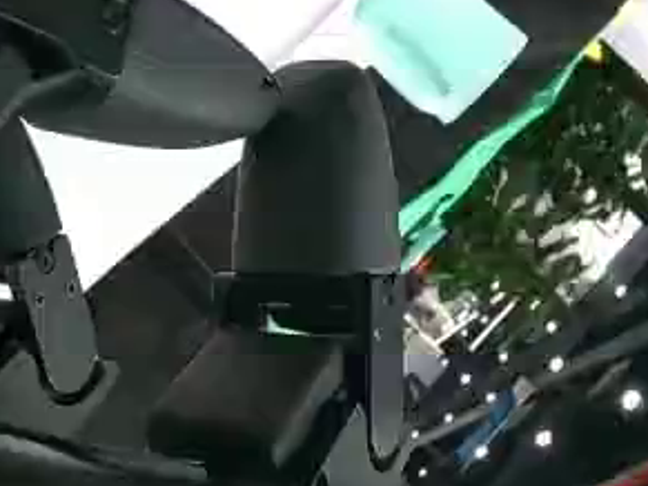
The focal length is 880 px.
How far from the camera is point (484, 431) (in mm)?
4840

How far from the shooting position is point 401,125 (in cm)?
105.7

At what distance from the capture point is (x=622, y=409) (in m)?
4.584

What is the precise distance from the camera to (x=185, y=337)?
991mm

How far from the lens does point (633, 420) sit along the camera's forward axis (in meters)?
4.589

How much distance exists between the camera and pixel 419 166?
105.0 cm

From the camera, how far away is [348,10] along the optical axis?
0.569 metres

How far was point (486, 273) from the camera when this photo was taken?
4220 millimetres
